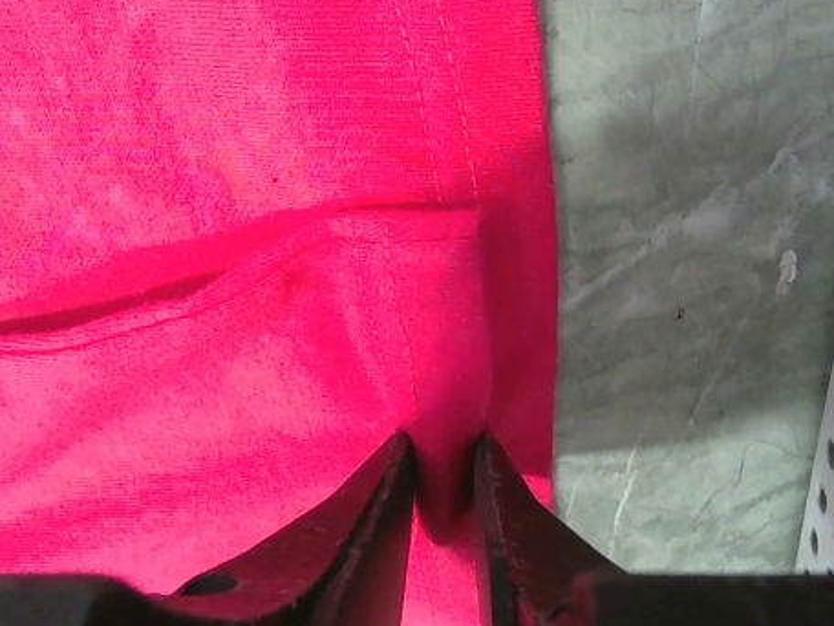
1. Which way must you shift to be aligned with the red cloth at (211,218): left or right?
Left!
